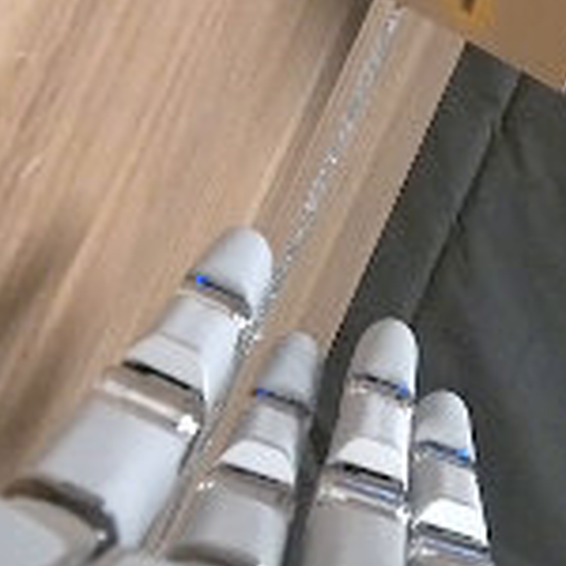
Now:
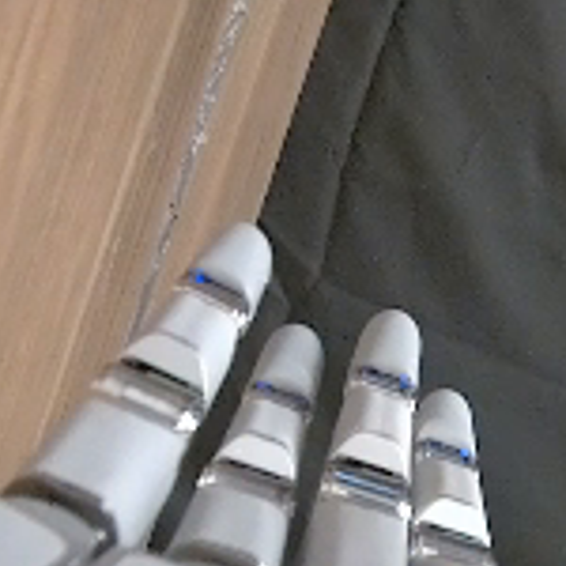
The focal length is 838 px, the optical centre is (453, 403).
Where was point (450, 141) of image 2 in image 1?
[509, 339]
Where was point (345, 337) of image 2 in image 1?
hidden
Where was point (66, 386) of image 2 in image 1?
out of view
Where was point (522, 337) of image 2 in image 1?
out of view
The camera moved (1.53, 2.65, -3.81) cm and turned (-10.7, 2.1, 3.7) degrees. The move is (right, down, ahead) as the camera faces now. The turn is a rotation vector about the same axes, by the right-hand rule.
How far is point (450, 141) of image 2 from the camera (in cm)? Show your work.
Same point in image 1: (509, 339)
Lens distortion: small, but non-square pixels can throw off triangulation
Depth ≈ 69.0 cm
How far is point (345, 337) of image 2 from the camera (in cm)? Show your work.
Same point in image 1: hidden, so can't triangulate
Depth ≈ 70.5 cm
